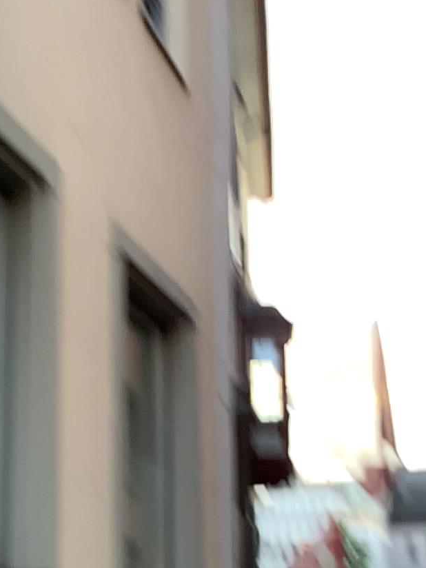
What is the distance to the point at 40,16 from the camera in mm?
4553

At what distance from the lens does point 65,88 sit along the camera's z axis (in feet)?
15.5

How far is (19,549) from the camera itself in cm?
393

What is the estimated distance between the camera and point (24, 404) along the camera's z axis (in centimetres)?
409

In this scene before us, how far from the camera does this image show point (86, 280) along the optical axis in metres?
4.69
